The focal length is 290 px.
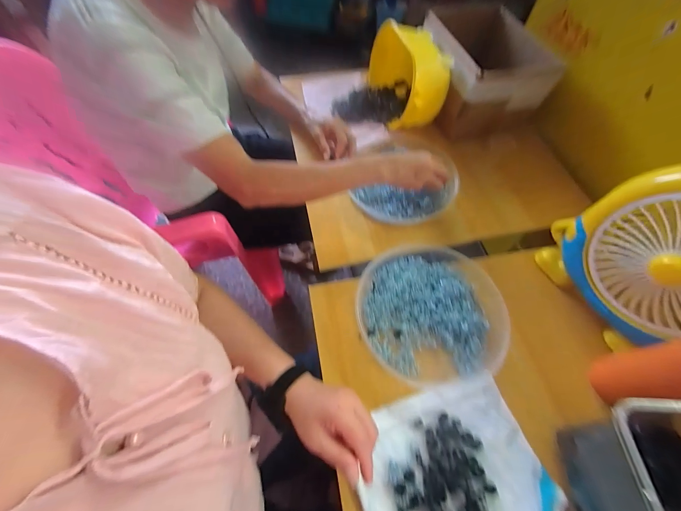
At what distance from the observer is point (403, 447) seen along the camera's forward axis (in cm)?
38.0

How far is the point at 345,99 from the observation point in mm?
738

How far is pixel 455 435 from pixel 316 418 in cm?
19.2

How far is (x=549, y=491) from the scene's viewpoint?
1.162 feet

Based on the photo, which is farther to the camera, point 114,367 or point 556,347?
point 556,347

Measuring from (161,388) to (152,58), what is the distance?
0.393 meters

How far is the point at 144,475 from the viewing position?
0.197 m

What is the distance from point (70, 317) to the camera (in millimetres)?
194

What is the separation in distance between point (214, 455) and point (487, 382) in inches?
14.17

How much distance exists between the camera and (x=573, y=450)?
0.360m

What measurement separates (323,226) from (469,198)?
1.390 feet

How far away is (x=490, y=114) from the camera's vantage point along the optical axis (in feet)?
2.060

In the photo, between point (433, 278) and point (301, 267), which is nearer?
point (433, 278)

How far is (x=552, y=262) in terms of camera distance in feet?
1.661

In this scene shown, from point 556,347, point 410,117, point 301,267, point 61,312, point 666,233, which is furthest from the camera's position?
point 301,267

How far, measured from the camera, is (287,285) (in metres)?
1.119

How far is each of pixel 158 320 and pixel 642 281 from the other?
1.913ft

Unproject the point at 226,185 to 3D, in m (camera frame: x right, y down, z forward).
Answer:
(-0.177, -0.108, 0.446)

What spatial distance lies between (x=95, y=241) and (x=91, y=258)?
14 millimetres

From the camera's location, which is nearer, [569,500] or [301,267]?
[569,500]

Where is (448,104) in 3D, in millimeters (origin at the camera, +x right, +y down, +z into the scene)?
(232, -327, 620)

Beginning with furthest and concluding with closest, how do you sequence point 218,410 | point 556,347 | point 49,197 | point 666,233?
point 556,347
point 666,233
point 218,410
point 49,197

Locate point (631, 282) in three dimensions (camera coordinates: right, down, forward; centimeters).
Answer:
(40.4, 3.8, 39.9)
